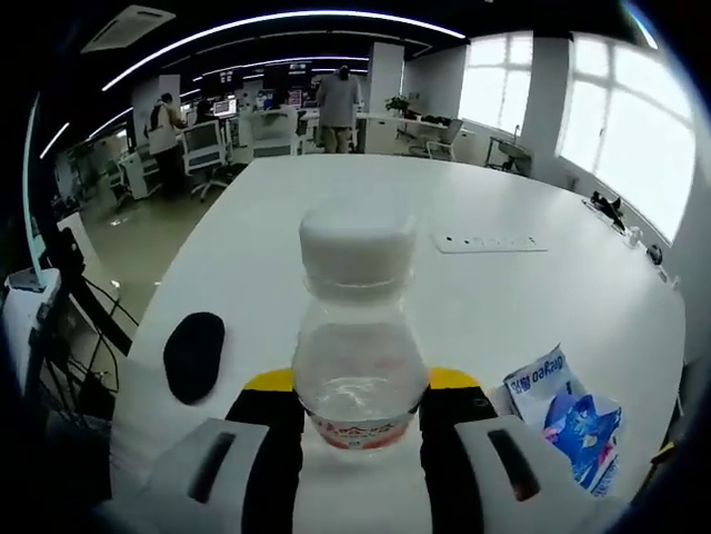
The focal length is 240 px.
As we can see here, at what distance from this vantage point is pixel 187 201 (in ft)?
7.066

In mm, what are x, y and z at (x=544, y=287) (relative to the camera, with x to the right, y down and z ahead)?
(308, 37, 307)

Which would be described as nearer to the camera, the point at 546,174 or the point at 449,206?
the point at 449,206

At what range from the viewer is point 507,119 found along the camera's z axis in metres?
2.497

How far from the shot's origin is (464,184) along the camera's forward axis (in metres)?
0.646

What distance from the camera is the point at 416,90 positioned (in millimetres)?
4784

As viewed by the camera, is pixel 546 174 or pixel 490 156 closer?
pixel 546 174

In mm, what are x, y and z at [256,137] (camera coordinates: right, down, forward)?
(-1063, -1277, 1913)

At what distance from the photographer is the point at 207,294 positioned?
0.257 metres

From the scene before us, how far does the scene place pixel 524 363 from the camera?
20.6cm

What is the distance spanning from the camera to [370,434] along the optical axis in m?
0.081

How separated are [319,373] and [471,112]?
4.621m

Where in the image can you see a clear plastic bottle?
[360,335]

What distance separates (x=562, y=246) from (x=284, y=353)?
628 millimetres

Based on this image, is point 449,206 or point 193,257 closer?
point 193,257

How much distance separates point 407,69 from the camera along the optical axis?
4.490m

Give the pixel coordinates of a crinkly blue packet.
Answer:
(572,417)

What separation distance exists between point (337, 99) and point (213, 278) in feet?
8.298

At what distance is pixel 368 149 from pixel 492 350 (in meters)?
3.091
